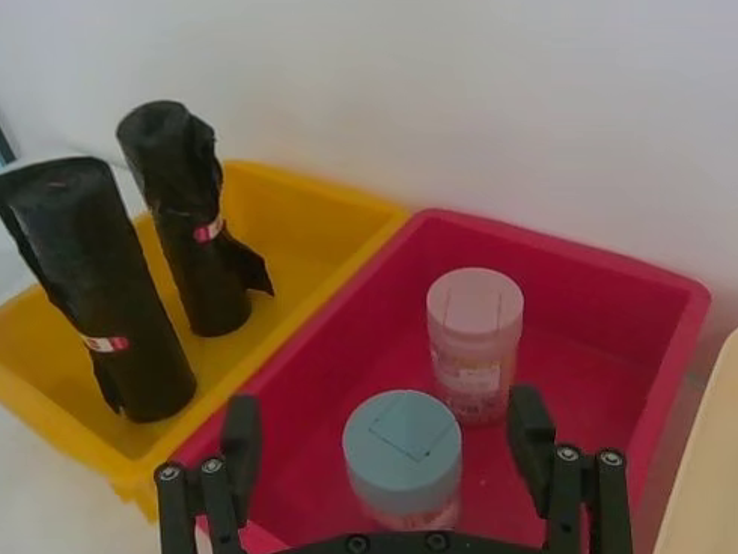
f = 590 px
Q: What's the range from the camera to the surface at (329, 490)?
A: approx. 32 centimeters
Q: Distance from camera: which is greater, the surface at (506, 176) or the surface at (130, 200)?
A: the surface at (130, 200)
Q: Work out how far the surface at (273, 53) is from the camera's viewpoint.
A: approx. 41 centimeters
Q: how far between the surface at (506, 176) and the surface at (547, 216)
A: approx. 3 centimeters
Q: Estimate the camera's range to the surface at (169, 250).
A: approx. 37 centimeters
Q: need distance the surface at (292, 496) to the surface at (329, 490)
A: approx. 2 centimeters
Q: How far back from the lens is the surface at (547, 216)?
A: approx. 36 centimeters
